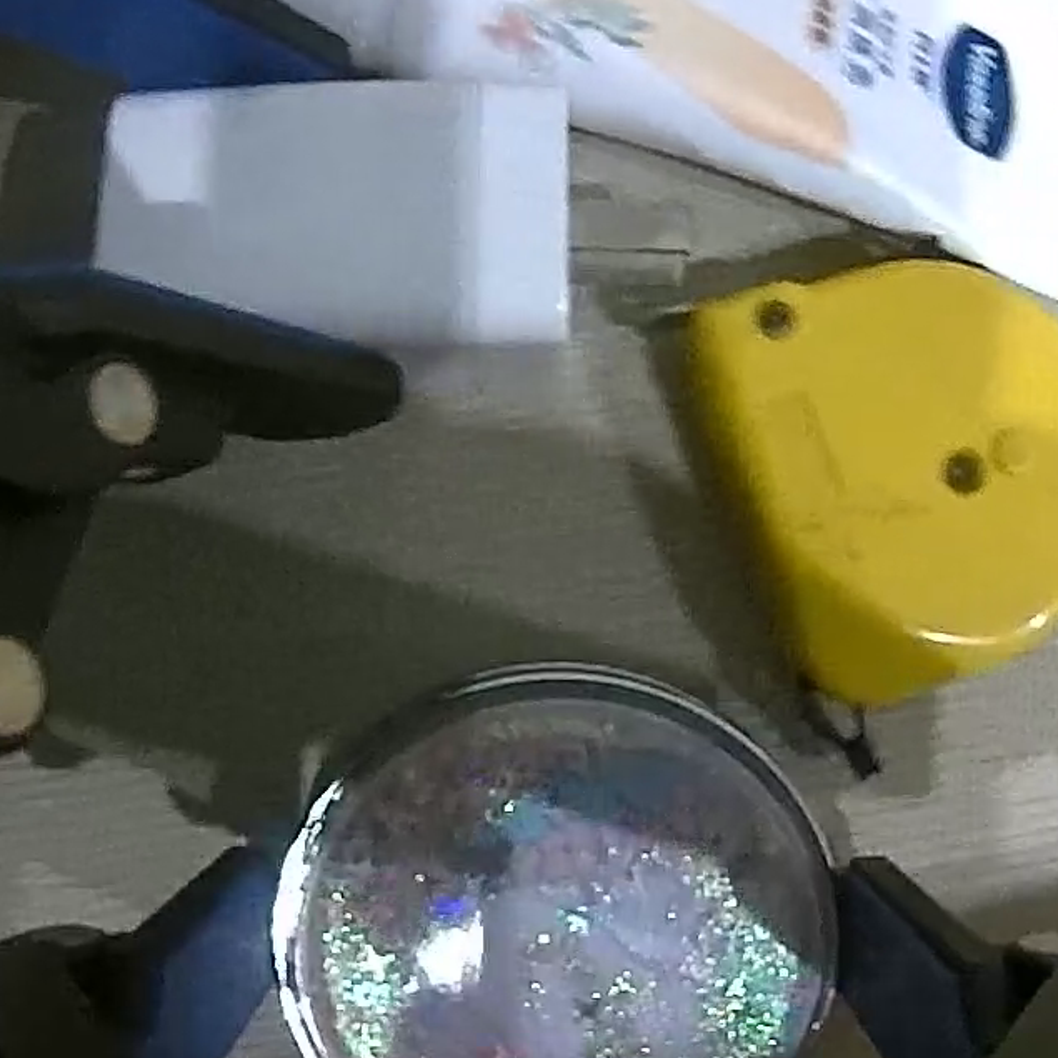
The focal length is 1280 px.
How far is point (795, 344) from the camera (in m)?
0.16
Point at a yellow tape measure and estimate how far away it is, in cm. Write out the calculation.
Position in the image: (912, 434)
Opposite edges: (851, 272), (993, 666)
Size in pixels = sqrt((993 - 851)**2 + (666 - 272)**2) = 419 px
Physical size ~ 5.4 cm
Distance = focal length * physical size / size in pixels = 1280 * 5.4 / 419 = 16.5 cm
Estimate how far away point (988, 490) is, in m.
0.16
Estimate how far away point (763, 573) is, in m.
0.17
